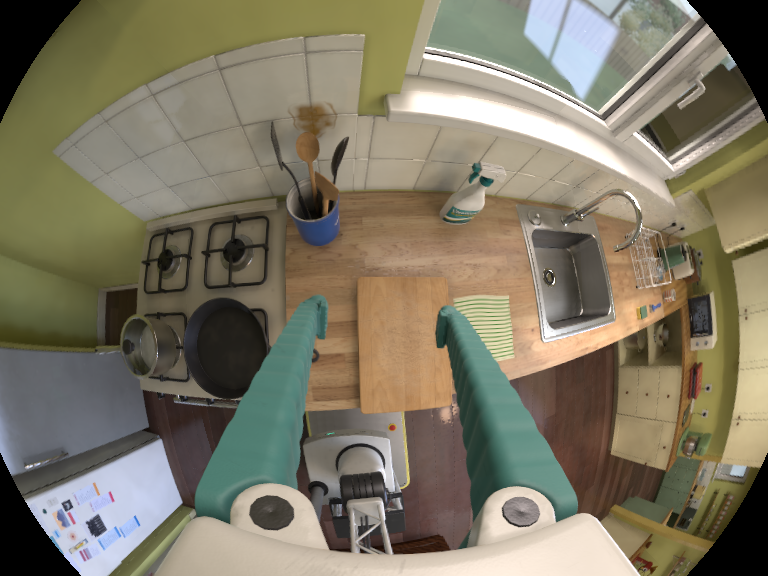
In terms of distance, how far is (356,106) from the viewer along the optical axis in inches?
15.95

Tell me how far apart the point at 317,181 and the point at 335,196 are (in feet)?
0.148

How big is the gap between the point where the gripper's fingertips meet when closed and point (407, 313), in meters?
0.360

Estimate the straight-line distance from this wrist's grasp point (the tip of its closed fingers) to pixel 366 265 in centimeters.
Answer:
40.1

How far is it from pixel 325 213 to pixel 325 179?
0.463ft

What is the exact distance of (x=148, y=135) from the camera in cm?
30.1

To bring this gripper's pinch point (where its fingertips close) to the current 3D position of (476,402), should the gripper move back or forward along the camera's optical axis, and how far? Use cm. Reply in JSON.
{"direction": "back", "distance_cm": 20.2}

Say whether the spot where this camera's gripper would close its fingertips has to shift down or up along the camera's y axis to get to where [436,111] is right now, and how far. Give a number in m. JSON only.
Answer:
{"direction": "up", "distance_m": 0.373}

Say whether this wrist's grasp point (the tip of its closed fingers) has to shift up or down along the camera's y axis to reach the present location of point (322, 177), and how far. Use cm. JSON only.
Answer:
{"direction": "up", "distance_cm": 22.6}

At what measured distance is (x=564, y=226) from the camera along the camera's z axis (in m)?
0.828

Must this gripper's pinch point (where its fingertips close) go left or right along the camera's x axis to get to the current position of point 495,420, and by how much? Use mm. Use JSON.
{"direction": "right", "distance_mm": 44}

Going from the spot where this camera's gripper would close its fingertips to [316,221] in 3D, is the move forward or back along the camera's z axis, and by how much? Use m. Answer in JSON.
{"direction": "forward", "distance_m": 0.223}

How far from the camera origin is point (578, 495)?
1.473m

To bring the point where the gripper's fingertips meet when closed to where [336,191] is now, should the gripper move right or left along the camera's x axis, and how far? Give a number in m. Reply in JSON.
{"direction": "left", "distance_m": 0.079}

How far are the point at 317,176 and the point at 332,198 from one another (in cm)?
5.4

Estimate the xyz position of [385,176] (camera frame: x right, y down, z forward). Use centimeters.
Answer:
(0.4, -31.7, 66.7)

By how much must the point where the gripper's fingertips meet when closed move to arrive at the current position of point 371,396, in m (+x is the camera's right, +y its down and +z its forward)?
(-0.030, 0.237, 0.300)

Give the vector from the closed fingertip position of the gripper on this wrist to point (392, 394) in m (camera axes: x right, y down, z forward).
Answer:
(0.024, 0.235, 0.308)

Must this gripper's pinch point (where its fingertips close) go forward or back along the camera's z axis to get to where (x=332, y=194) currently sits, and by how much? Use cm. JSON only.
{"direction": "forward", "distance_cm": 12.4}

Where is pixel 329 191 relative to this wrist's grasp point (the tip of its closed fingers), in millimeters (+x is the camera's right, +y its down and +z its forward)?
(-95, -212, 120)
